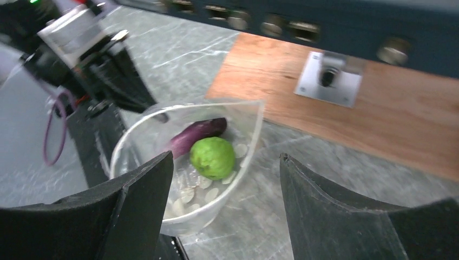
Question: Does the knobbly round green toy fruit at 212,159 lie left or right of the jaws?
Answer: left

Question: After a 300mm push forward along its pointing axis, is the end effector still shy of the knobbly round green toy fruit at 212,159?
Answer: no

